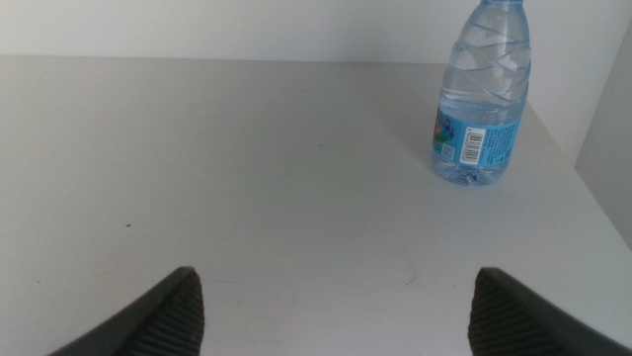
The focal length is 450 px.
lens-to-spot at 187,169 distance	41.7 cm
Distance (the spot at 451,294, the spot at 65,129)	41.4 cm
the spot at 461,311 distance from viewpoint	29.2 cm
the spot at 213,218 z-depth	36.3 cm
